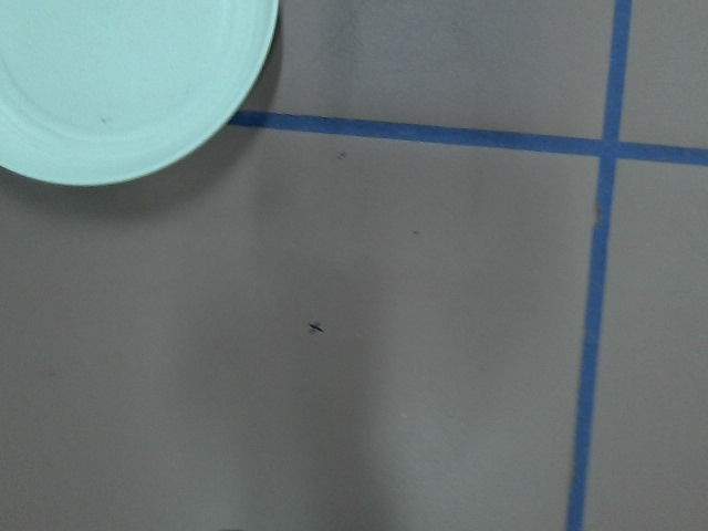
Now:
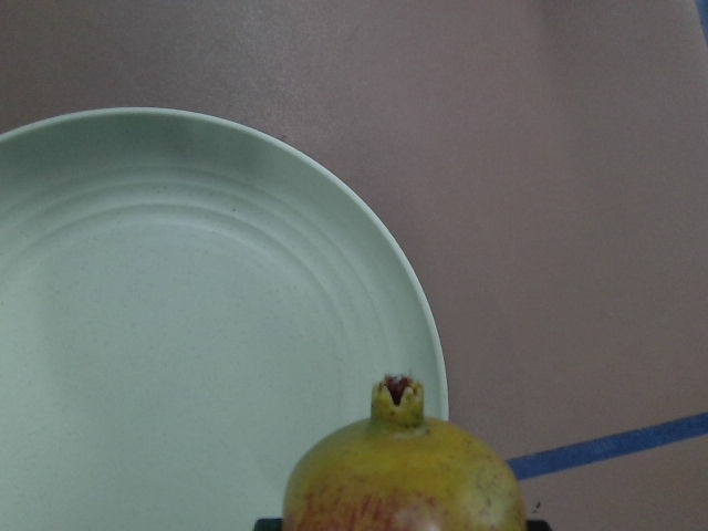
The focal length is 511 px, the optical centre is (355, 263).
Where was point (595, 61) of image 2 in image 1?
out of view
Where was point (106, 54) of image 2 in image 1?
out of view
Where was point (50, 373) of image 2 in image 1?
out of view
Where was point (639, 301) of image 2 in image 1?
[474, 29]
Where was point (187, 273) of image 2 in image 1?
out of view
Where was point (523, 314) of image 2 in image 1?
[375, 15]
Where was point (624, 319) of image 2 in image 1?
[456, 39]
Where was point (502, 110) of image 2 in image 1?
out of view
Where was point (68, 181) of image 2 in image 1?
out of view
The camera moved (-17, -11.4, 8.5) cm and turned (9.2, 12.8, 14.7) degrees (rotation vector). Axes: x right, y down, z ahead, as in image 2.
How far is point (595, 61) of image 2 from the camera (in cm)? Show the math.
Match in image 1: out of view, so can't triangulate
Depth: about 26.5 cm
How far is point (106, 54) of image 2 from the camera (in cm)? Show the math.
Match in image 1: out of view, so can't triangulate
Depth: about 22.8 cm
